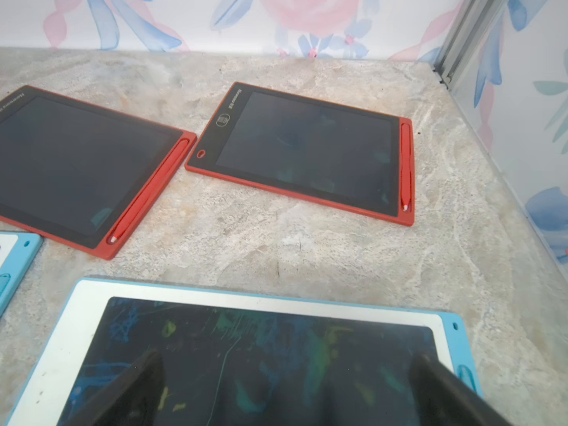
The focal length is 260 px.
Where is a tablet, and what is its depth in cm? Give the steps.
Location: (323, 152)
Edges: (208, 123), (413, 173)
Span in the image = √((413 - 208)² + (173 - 123)²) = 211 px
Physical span ≈ 23.3 cm
Distance = focal length · physical span / span in the image = 260 · 23.3 / 211 = 28.7 cm
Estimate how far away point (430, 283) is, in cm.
21.8
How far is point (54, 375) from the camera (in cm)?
16.8
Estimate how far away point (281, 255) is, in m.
0.225
